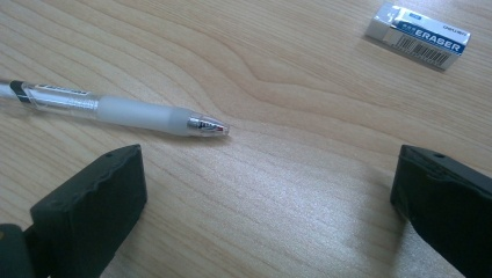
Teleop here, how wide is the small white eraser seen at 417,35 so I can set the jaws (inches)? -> About 0.7 in.
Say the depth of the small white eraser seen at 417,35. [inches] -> About 4.7 in.
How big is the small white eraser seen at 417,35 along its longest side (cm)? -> About 4.3 cm.
